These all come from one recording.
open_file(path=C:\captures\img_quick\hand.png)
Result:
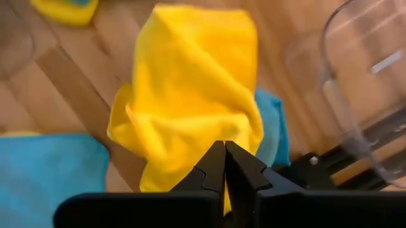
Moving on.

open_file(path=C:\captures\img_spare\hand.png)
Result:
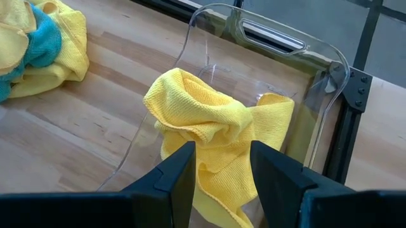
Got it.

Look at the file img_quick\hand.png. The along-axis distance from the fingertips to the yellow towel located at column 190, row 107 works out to 9.1 centimetres.
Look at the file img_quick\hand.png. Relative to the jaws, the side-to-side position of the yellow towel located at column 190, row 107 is 2.6 centimetres left.
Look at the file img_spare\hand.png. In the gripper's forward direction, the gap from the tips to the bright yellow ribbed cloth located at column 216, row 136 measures 9.6 centimetres.
